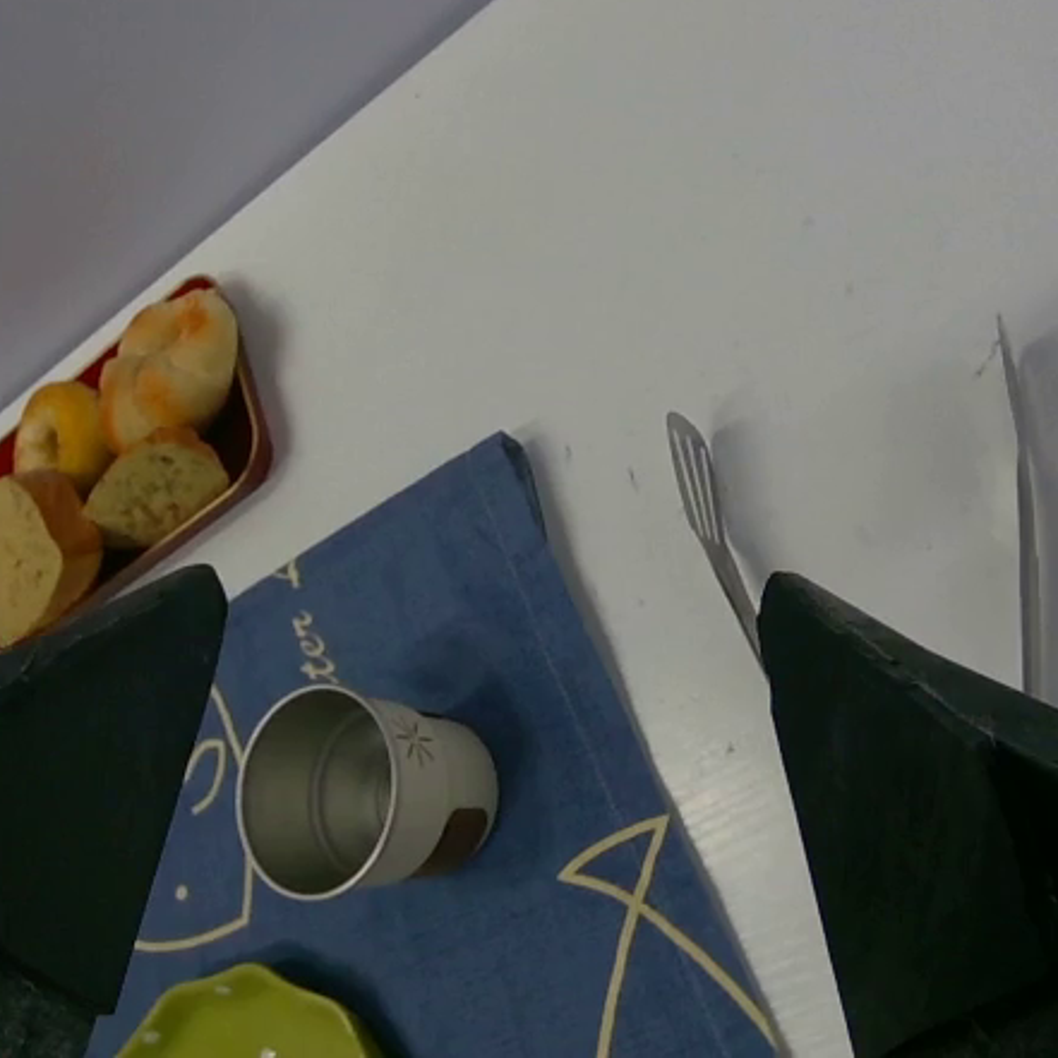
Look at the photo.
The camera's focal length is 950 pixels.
Is there more horizontal room between the plate at pixel (243, 1011) and the left edge of the photo than between it and the right edge?
[a] yes
[b] no
b
Gust hitting the plate at pixel (243, 1011) on its outward-facing side: would it move right or left in the photo?
[a] right
[b] left
a
